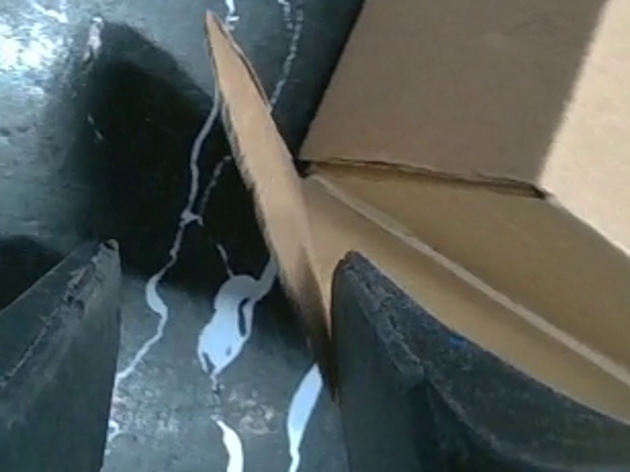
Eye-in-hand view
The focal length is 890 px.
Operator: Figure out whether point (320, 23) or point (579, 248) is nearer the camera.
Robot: point (579, 248)
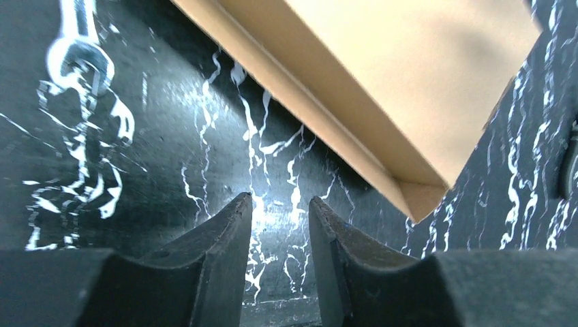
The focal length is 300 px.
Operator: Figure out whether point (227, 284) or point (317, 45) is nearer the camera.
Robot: point (227, 284)
